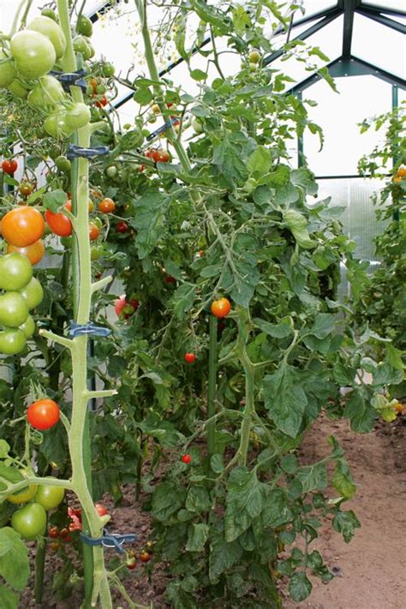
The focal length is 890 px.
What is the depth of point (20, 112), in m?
1.318
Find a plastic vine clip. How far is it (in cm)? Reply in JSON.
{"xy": [87, 330], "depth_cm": 116.0}
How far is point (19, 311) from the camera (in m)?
1.118
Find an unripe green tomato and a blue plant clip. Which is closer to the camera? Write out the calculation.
Unripe green tomato: at (32, 53), depth ≈ 101.6 cm
Blue plant clip: at (110, 540), depth ≈ 124.2 cm
Compare the depths: 101.6 < 124.2
Closer to the camera: unripe green tomato
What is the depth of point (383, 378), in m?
1.479
